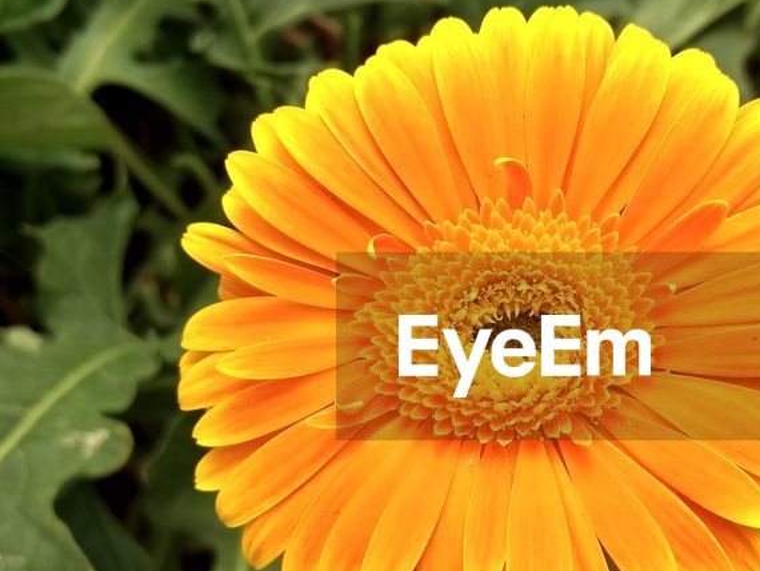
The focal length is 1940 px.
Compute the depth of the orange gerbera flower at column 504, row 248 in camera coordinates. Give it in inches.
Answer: 10 inches
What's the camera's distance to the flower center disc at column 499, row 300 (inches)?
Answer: 10 inches
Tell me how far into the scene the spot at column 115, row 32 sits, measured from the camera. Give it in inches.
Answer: 16 inches
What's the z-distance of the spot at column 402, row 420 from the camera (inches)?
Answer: 10 inches
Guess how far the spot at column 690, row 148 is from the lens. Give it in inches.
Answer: 10 inches
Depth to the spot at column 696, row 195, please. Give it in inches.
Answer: 10 inches
